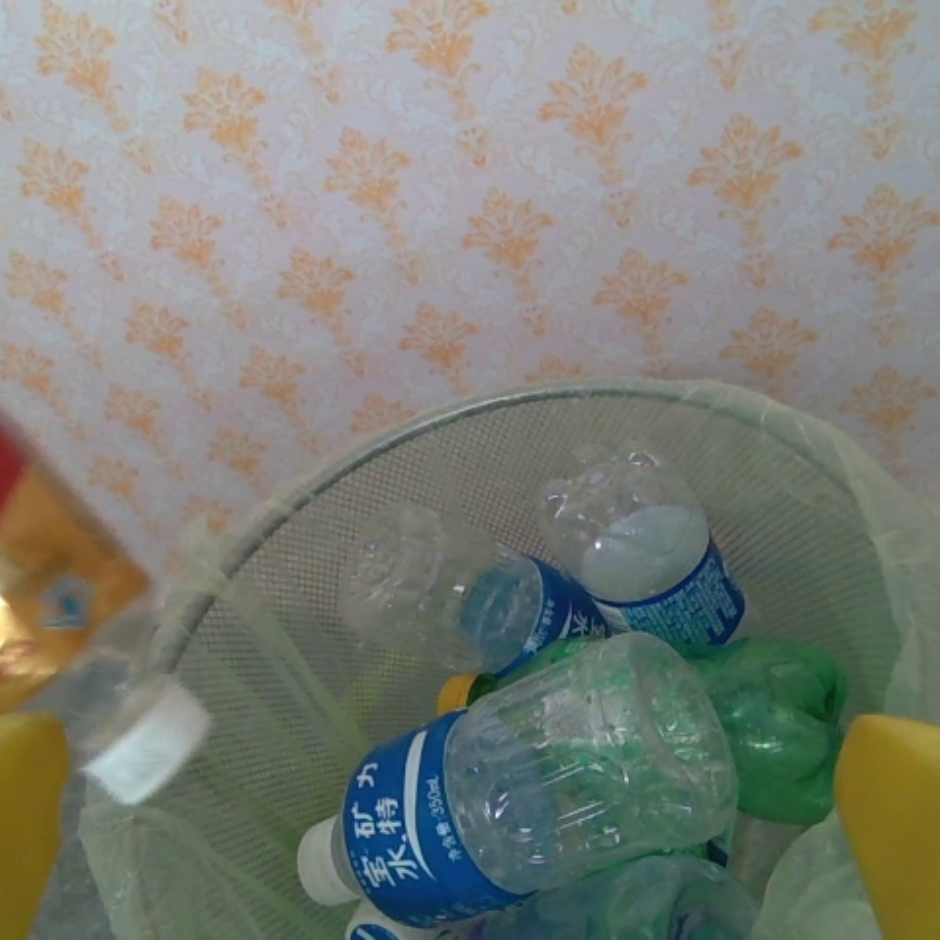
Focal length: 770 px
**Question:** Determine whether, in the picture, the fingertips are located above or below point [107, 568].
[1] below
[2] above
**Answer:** 1

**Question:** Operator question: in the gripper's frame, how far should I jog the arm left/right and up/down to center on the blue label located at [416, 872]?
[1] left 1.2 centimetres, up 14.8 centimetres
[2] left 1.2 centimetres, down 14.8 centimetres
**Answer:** 2

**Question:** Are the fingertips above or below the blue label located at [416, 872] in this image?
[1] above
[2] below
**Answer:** 1

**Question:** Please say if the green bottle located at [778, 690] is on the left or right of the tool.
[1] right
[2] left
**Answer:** 1

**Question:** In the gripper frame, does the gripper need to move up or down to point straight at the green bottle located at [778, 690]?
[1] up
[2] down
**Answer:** 2

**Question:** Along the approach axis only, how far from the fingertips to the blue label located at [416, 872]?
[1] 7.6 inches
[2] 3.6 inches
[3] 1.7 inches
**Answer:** 2

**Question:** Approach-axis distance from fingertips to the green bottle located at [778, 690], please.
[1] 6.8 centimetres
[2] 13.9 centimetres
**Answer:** 2

